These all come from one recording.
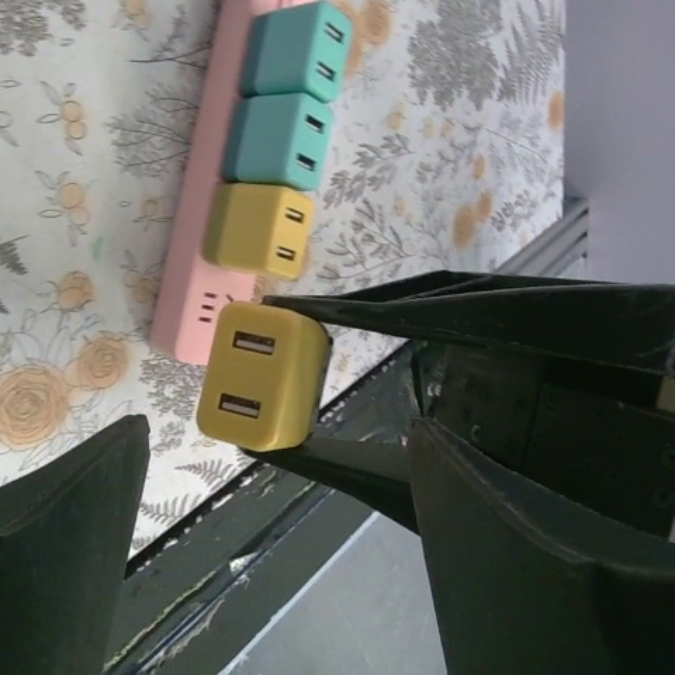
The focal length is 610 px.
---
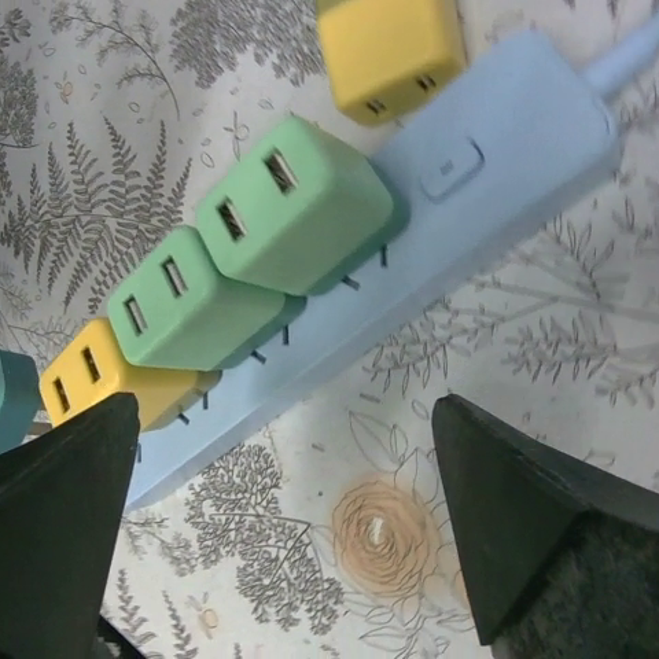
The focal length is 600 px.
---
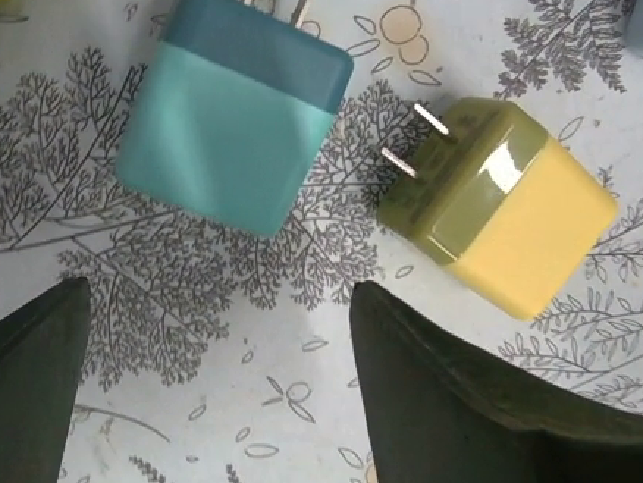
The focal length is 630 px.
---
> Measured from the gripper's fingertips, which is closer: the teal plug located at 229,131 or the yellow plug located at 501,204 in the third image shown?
The teal plug.
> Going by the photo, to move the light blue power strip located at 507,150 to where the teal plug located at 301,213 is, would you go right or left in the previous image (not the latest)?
Left.
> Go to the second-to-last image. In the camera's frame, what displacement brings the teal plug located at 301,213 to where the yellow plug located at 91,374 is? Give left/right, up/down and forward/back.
Left by 0.064 meters / down by 0.041 meters / forward by 0.042 meters.
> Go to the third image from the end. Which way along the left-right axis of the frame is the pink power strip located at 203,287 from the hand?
Left.
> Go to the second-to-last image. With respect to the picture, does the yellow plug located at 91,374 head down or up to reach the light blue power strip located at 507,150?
Up.
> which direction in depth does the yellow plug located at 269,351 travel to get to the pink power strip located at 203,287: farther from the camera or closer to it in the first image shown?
Farther.
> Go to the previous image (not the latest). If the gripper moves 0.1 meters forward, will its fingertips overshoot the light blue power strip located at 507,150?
Yes.
